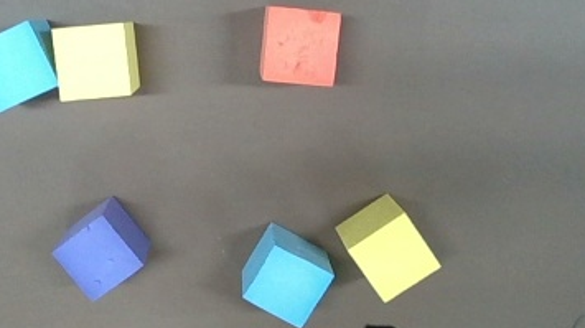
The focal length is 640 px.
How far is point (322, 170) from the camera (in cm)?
61.4
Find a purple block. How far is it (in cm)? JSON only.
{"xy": [99, 248], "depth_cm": 56.5}
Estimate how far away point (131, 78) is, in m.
0.541
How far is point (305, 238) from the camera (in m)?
0.626
